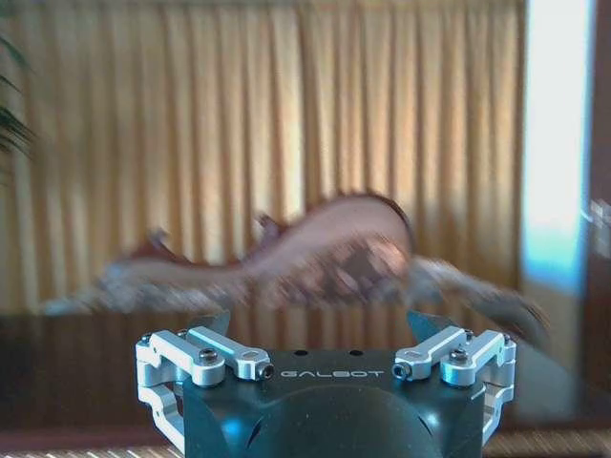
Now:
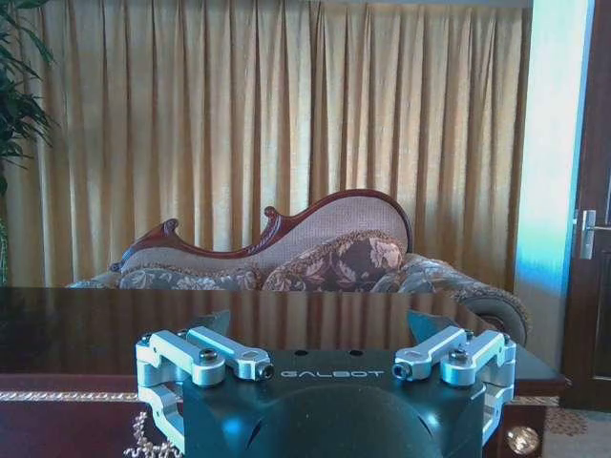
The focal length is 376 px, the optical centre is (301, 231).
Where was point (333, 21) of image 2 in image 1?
[322, 18]
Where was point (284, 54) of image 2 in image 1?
[272, 55]
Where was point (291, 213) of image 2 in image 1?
[286, 219]
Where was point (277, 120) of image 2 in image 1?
[267, 124]
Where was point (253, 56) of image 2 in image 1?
[240, 58]
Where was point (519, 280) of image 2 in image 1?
[529, 281]
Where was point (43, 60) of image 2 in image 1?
[21, 70]
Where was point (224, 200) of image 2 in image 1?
[216, 209]
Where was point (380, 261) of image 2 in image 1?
[382, 267]
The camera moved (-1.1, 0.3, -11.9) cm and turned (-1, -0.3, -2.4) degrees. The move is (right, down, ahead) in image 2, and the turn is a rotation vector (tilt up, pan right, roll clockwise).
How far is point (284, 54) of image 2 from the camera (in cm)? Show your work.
Match in image 1: (272, 55)
Lens distortion: small
Corrected for the turn = (272, 55) rotated by (1, 0.3, 2.4) degrees = (281, 46)
Parallax in y = 46 - 54 = -8 px, too small to triangulate
Estimated depth: about 255.8 cm
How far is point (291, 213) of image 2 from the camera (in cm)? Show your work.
Match in image 1: (286, 219)
Lens distortion: small
Corrected for the turn = (286, 219) rotated by (1, 0.3, 2.4) degrees = (289, 212)
Parallax in x = 289 - 291 = -2 px, too small to triangulate
Estimated depth: about 264.7 cm
